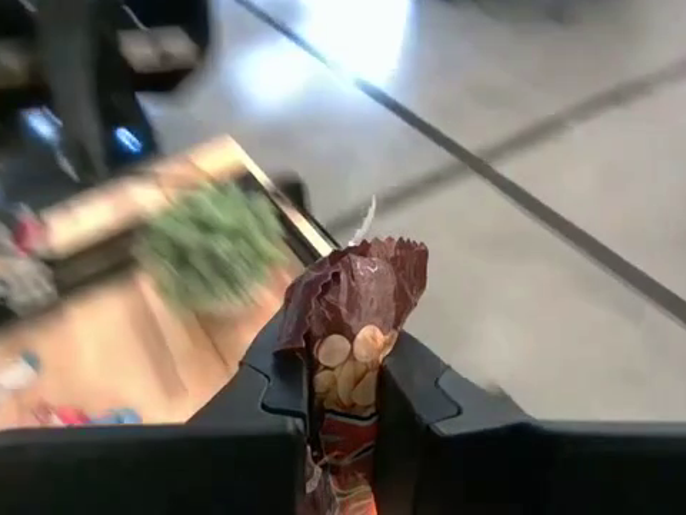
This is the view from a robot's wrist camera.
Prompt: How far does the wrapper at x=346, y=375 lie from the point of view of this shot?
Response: about 7.6 centimeters

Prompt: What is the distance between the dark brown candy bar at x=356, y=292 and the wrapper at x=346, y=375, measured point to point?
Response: about 1.3 centimeters

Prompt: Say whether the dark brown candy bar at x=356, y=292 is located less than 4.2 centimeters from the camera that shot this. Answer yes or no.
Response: no

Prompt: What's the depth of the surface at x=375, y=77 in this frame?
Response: about 257.5 centimeters

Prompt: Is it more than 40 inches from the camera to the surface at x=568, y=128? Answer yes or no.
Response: yes

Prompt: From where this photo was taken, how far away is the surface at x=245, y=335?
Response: about 51.0 centimeters

